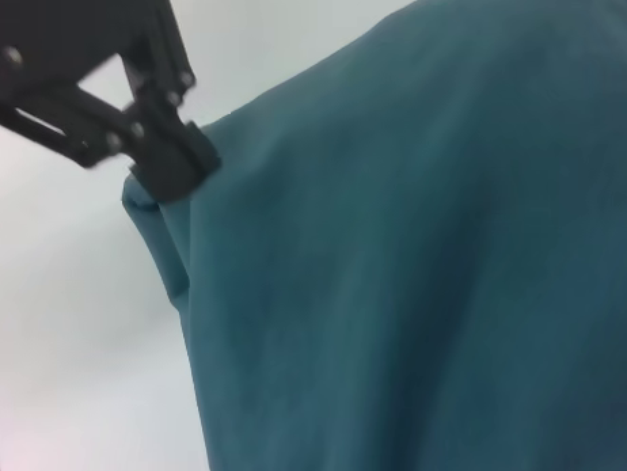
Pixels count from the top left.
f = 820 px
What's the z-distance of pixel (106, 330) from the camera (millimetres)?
Roughly 380 millimetres from the viewpoint.
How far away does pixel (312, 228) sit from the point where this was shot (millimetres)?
I'd estimate 317 millimetres.
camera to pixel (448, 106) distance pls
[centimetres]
Approximately 31.2 centimetres.
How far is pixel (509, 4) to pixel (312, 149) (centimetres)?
roughly 9.6 centimetres
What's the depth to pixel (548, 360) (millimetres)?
Close to 272 millimetres.
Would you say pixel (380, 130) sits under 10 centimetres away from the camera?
No
